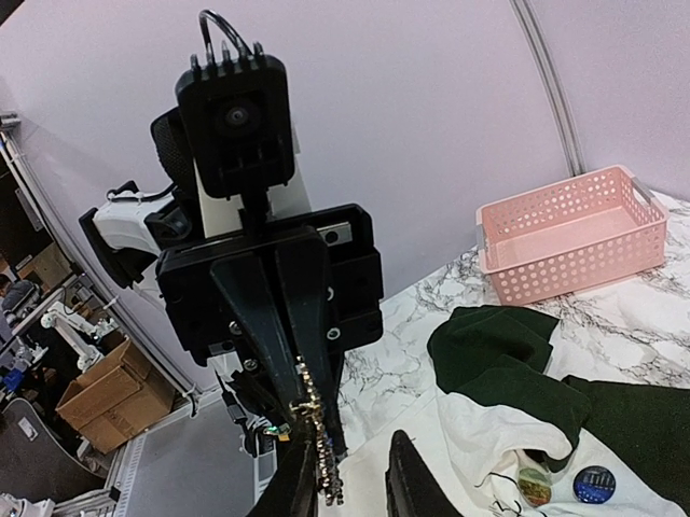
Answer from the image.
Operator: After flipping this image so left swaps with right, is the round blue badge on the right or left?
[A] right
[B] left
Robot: [B] left
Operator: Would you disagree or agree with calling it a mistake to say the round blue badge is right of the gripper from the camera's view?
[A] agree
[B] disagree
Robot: [B] disagree
